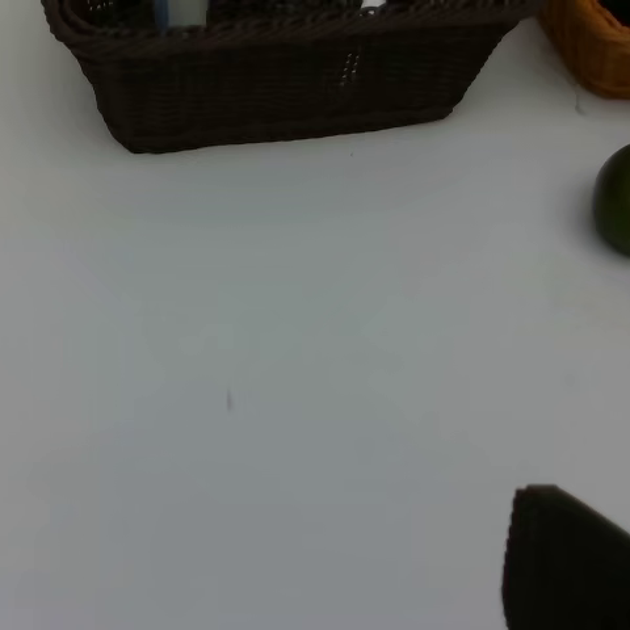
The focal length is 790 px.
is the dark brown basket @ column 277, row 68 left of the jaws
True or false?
False.

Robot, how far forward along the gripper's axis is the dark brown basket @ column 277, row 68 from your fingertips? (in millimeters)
400 mm in the pointing direction.

